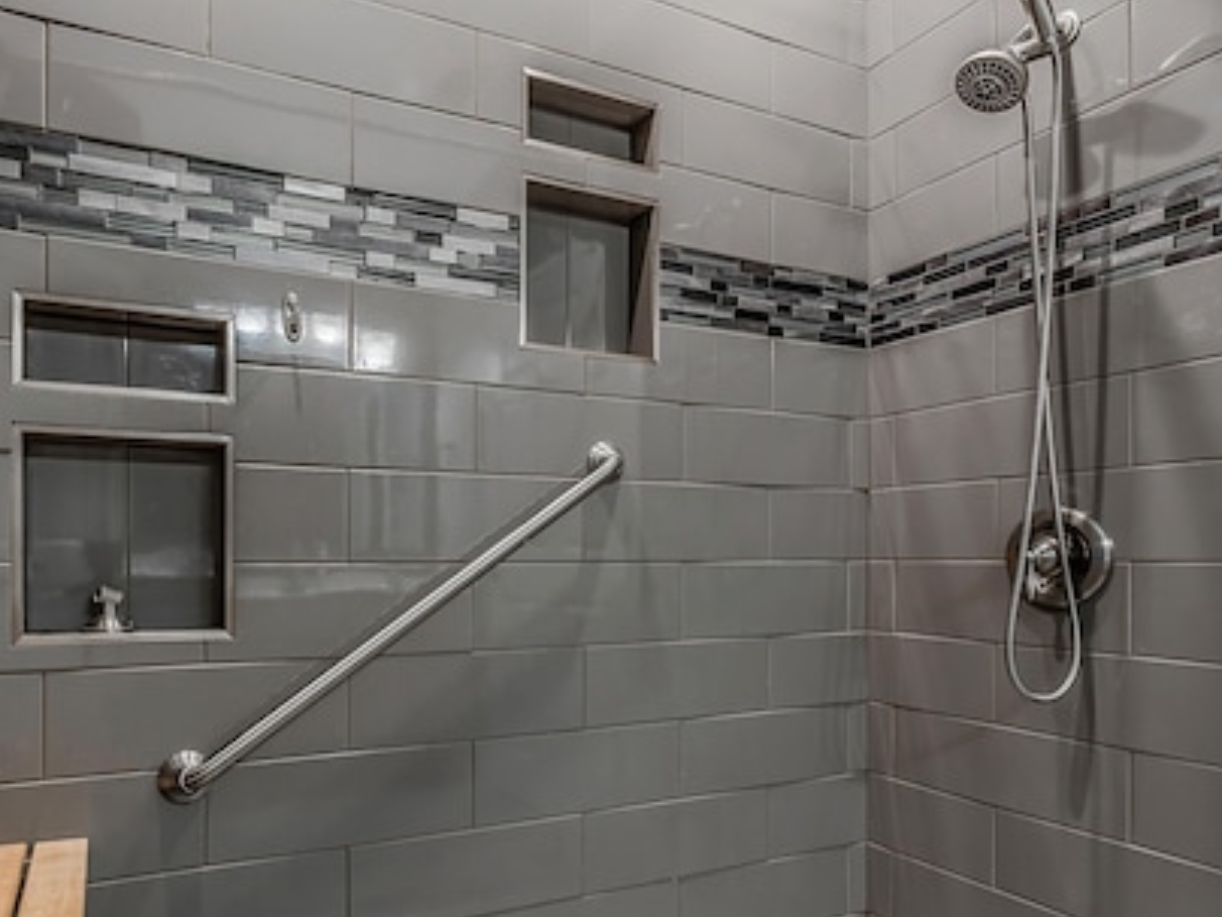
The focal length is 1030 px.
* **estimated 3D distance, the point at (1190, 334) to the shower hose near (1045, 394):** 0.19 m
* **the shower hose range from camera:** 1.50 m
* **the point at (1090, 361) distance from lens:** 1.49 m
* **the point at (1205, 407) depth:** 1.36 m
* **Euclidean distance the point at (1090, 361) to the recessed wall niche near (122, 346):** 1.36 m
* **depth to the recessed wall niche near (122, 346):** 1.35 m
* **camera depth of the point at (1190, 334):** 1.38 m
